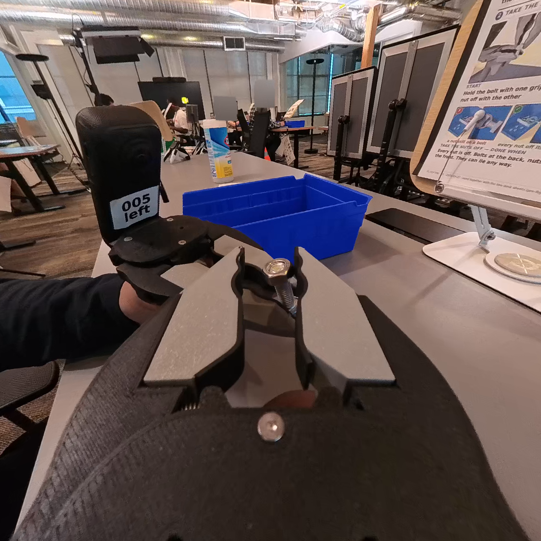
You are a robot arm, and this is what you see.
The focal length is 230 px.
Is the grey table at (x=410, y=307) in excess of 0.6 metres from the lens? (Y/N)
N

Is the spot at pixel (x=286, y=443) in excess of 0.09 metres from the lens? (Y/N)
N

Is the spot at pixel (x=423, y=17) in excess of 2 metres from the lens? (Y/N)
Y

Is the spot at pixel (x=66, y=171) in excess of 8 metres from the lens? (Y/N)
N

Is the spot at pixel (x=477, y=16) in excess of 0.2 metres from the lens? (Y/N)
Y

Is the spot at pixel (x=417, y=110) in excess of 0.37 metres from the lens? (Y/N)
Y

